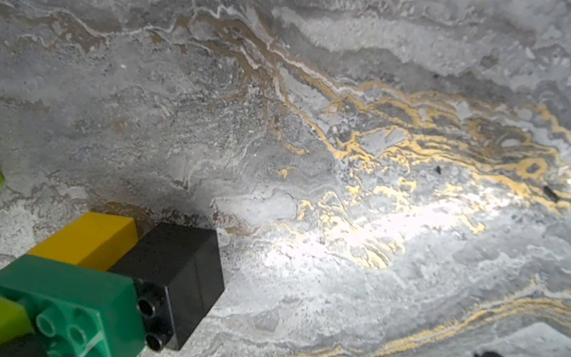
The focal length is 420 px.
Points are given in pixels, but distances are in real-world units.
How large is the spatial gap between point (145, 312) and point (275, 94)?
0.096 meters

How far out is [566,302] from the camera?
0.148 metres

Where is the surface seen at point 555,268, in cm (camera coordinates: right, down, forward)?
(9.2, 2.8, 14.4)

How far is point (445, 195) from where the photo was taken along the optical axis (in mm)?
148

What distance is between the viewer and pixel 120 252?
0.660ft

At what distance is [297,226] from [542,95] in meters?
0.099

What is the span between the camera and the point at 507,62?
0.125m

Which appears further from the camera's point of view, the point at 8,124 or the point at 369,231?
the point at 8,124

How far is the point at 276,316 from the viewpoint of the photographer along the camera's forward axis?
20.1 centimetres

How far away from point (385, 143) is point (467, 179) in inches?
1.17

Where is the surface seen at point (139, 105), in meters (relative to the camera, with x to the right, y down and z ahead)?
(-0.066, -0.031, 0.184)

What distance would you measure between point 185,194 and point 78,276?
0.053m

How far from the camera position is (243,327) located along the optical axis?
0.213 metres

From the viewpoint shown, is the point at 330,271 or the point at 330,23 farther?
the point at 330,271

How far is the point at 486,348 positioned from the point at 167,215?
147 mm

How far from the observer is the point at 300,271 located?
0.611 feet

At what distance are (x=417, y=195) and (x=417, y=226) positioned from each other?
0.46 inches

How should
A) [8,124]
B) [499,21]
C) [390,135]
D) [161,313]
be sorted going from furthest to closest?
[8,124]
[161,313]
[390,135]
[499,21]

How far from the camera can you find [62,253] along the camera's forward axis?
0.617 ft

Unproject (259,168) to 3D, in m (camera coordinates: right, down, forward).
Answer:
(-0.011, -0.005, 0.173)

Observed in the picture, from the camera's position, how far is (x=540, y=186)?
0.445ft

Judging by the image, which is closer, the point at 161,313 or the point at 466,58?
the point at 466,58

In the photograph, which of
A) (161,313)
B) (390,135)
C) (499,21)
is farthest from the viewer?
(161,313)
